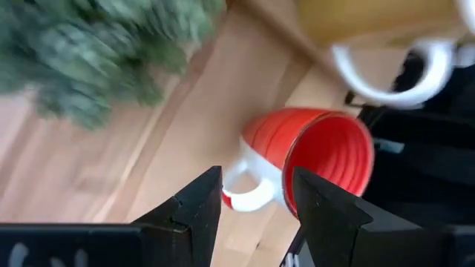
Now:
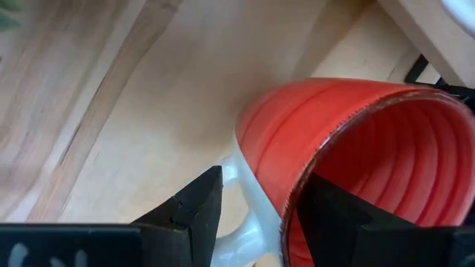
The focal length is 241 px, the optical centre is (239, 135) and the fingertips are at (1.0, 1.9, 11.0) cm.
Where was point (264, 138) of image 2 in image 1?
[265, 143]
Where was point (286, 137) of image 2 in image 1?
[278, 142]
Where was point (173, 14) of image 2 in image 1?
[199, 76]
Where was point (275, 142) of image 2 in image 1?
[271, 145]
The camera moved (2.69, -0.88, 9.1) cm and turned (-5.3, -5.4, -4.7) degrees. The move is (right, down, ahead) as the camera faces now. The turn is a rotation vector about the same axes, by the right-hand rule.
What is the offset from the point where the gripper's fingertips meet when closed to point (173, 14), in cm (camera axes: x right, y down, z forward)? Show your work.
Match in image 1: (199, 76)
Lens distortion: small
With the camera's turn undone = (199, 76) rotated by (5.3, 5.4, 4.7) degrees = (227, 50)
Parallax in x = 227 - 173 = 54 px
Pixels from centre = 227 - 239 = -12 px
Depth = (focal length * move right - pixels from centre * move ahead) / parallax = (241 * 2.69 - (-12) * 9.1) / 54 = (648.29 - (-109.2)) / 54 = 757.49 / 54 = 14.0 cm
Right of the camera = (x - centre x) * depth / focal length = (173 - 239) * 14.0 / 241 = -3.8 cm
Down from the camera = (y - centre y) * depth / focal length = (14 - 135) * 14.0 / 241 = -7.0 cm
From the fingertips = (right, down, depth) - fingertips = (-3.8, -7.0, 14.0) - (1.0, 1.9, 11.0) = (-4.8, -8.9, 3.0) cm
Would the fingertips close on that exact spot? no
